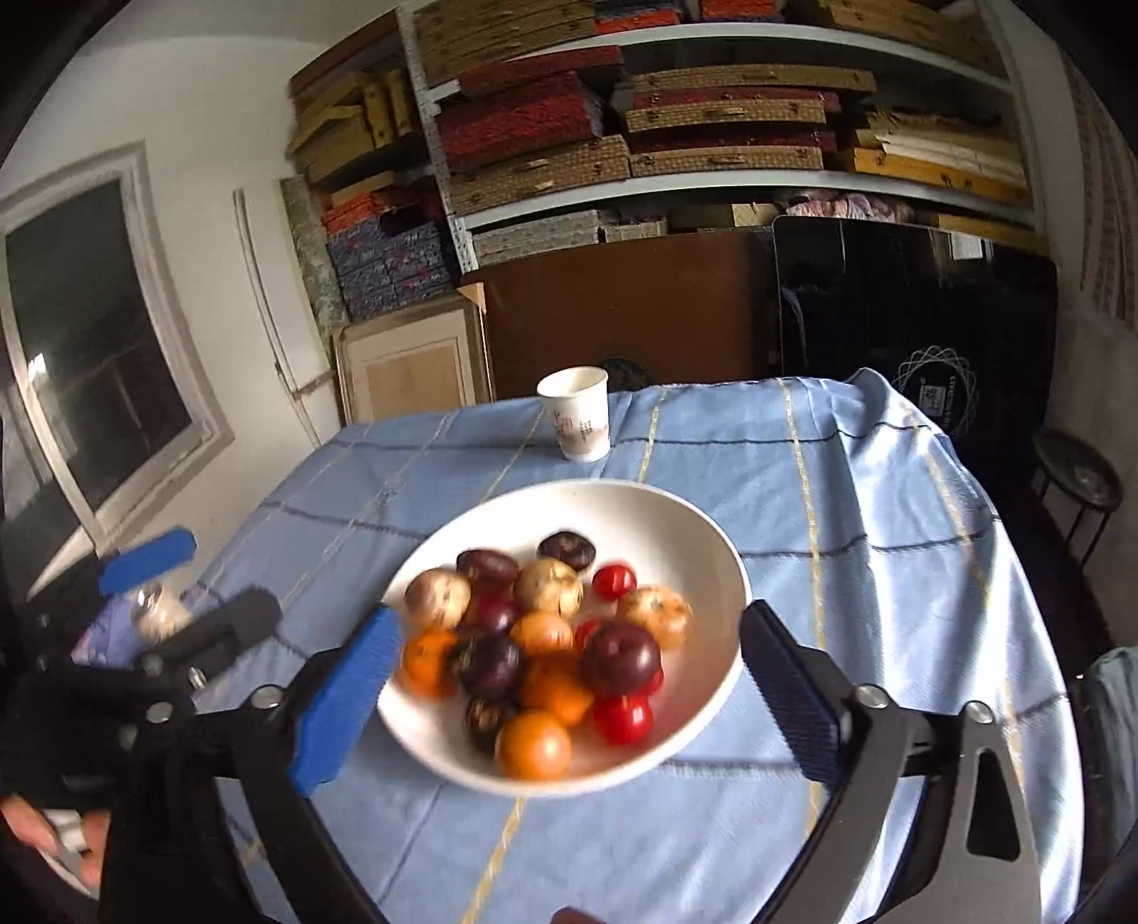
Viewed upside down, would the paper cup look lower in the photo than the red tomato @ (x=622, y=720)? yes
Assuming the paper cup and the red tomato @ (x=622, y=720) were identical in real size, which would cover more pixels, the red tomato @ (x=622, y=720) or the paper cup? the red tomato
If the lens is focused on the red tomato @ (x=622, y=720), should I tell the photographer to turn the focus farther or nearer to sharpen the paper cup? farther
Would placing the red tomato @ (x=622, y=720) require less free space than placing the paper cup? yes
